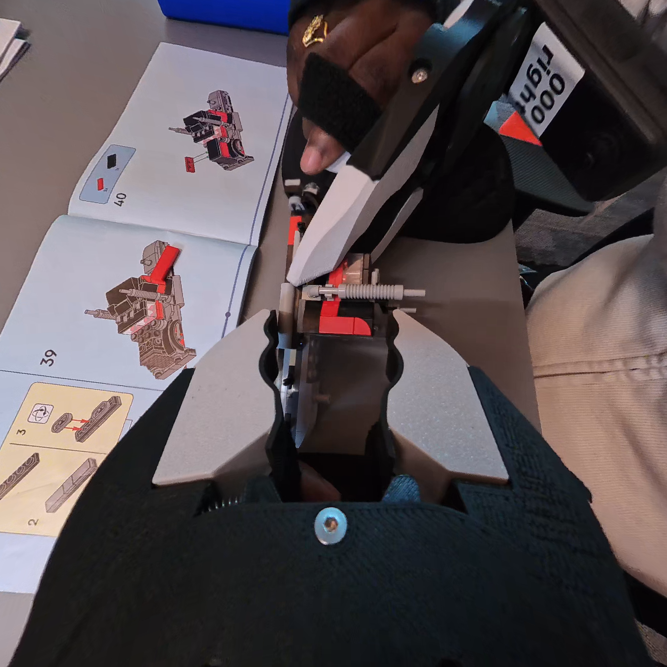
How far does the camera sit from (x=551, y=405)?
7.67 inches

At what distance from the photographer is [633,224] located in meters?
0.322

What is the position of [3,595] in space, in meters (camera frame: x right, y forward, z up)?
(-0.146, 0.124, -0.116)

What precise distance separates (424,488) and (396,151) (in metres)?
0.113

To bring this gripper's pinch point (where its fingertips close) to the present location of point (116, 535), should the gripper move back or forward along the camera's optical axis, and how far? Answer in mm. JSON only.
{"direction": "back", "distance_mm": 92}

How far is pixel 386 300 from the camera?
0.133 metres

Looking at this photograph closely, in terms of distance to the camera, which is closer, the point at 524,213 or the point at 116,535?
the point at 116,535

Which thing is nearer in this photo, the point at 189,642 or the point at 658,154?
the point at 189,642

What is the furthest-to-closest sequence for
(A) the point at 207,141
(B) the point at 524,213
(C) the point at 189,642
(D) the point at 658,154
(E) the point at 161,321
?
1. (B) the point at 524,213
2. (A) the point at 207,141
3. (E) the point at 161,321
4. (D) the point at 658,154
5. (C) the point at 189,642

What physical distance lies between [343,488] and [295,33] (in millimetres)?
222

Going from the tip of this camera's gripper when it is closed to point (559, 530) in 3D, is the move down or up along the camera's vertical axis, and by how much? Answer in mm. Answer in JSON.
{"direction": "down", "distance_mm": 46}

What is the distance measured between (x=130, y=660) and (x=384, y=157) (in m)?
0.137

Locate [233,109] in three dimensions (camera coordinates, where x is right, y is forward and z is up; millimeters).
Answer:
(-84, 235, 187)

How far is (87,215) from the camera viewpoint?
7.41 inches

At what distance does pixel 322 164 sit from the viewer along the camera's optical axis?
4.93 inches

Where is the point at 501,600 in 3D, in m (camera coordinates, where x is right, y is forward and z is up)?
(0.025, 0.041, -0.039)

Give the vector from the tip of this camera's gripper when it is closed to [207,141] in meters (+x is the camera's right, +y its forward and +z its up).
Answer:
(-0.098, 0.077, 0.142)

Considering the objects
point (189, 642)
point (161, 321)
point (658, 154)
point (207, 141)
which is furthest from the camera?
point (207, 141)

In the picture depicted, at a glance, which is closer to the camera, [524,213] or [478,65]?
[478,65]

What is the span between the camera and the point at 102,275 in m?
0.175

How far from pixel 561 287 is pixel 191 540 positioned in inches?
11.36

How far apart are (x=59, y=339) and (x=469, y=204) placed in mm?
277

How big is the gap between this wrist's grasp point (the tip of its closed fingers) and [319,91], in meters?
0.095

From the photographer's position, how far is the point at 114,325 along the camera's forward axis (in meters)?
0.167

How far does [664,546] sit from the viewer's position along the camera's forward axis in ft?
0.521

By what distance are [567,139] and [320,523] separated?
19.0 cm

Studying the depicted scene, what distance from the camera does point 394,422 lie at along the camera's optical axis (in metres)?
0.072
